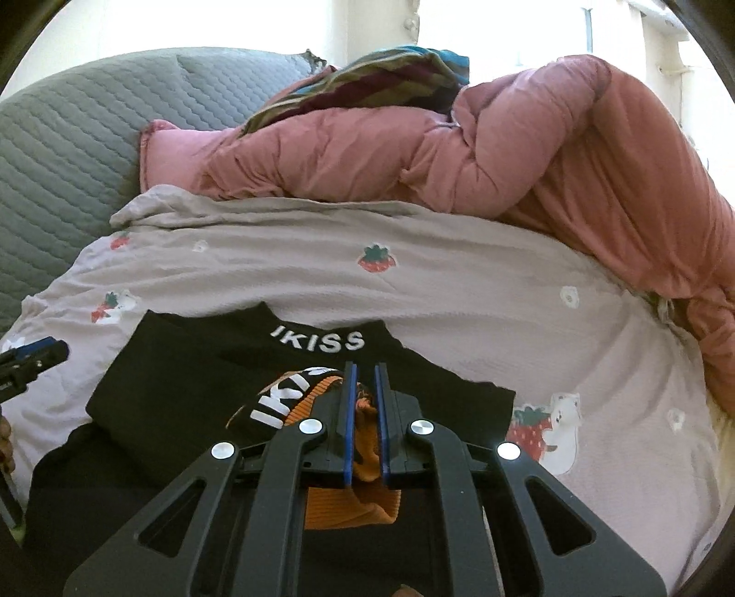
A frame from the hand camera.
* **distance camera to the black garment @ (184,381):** 0.222 metres
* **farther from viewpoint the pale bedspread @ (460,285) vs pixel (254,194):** pixel (254,194)
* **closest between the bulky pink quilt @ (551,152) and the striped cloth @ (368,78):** the bulky pink quilt
